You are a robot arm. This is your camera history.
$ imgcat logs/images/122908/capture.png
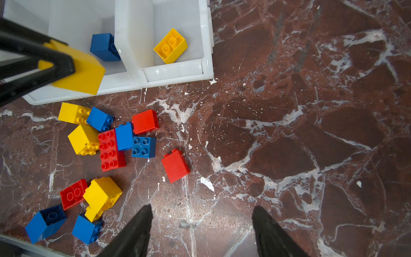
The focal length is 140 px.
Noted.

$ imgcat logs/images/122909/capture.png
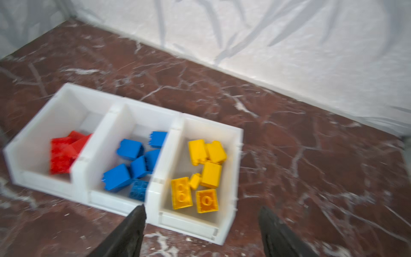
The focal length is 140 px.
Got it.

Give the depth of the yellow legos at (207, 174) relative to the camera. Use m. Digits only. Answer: 0.275
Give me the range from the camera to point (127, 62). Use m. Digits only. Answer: 0.449
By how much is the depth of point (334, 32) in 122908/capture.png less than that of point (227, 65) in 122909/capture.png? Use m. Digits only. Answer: 0.267
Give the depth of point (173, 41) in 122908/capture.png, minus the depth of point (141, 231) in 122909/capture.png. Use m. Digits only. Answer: 0.160
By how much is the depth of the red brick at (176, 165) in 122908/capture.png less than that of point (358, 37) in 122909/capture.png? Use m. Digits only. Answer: 0.094
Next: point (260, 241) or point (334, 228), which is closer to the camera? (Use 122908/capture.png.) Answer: point (260, 241)
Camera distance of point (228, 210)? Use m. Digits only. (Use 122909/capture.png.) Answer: 0.211
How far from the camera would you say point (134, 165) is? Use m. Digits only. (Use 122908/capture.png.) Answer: 0.258
